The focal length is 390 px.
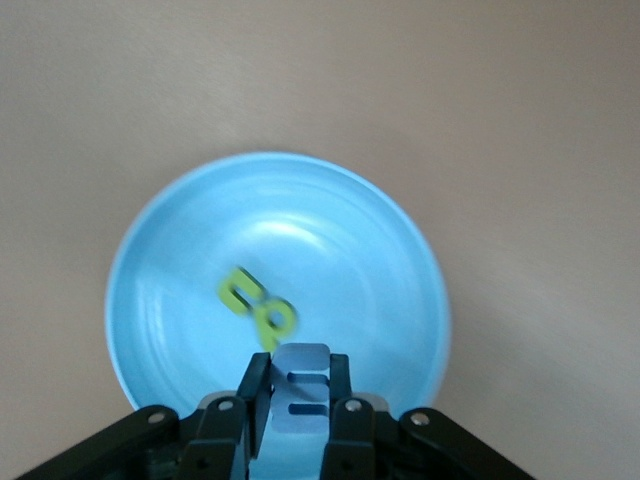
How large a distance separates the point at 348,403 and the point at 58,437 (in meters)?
0.251

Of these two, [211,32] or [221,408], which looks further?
[211,32]

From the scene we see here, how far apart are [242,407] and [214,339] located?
14.0 cm

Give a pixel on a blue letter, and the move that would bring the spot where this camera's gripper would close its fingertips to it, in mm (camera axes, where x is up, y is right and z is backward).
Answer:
(300, 386), offset (10, 2, 22)

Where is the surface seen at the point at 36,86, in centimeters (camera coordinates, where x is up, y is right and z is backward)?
(9.9, -17.9, -24.1)

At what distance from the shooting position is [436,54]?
23.2 cm

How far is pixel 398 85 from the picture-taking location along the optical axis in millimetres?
235

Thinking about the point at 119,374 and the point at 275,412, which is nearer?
the point at 275,412

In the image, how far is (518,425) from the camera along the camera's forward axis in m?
0.253

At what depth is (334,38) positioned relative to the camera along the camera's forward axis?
233 mm

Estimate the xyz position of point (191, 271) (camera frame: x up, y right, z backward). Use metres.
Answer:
(-0.017, -0.083, -0.243)

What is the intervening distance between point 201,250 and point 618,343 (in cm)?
27.2

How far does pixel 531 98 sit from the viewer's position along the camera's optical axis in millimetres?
234

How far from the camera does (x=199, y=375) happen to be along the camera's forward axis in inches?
9.78

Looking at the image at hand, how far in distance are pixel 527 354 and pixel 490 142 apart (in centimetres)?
13.7

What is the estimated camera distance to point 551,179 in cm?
23.8

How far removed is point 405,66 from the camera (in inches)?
9.20

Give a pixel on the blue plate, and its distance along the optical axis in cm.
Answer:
(180,251), 23.9 cm

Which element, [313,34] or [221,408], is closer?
[221,408]
